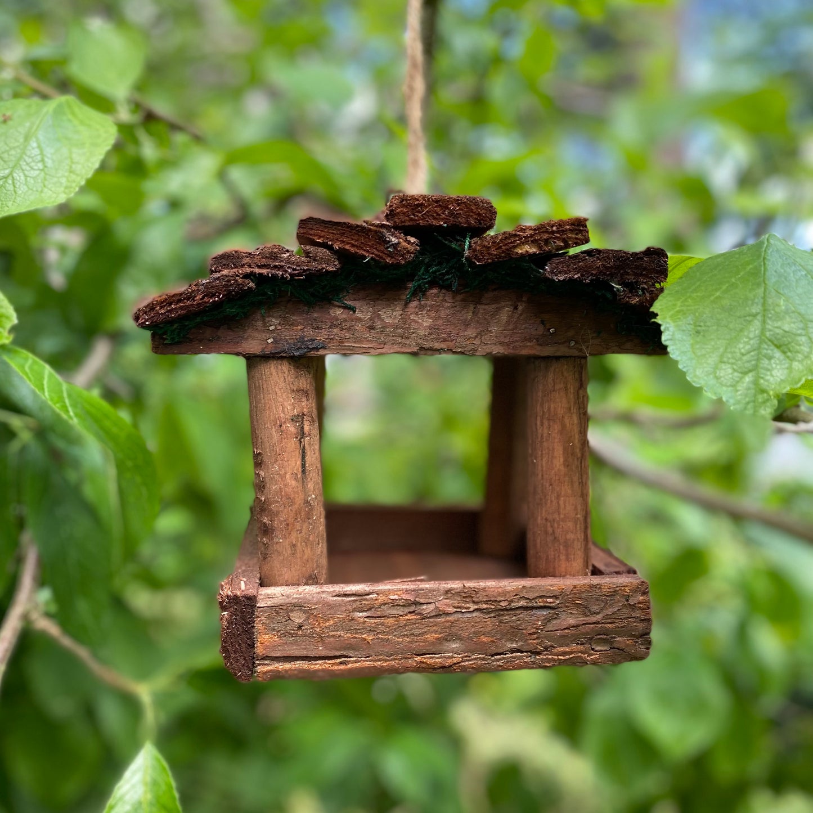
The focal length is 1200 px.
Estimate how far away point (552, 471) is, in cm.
46.0
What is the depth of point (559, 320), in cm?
44.0
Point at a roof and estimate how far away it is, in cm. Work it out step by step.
Position in the image: (414, 259)
Endpoints: (133, 315), (661, 250)
Size in pixels = sqrt((661 - 133)**2 + (315 - 250)**2) = 532 px
True size ~ 18.2 cm
Distance from the camera = focal length * true size / size in pixels = 1200 * 18.2 / 532 = 41.1 cm
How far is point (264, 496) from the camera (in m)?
0.443
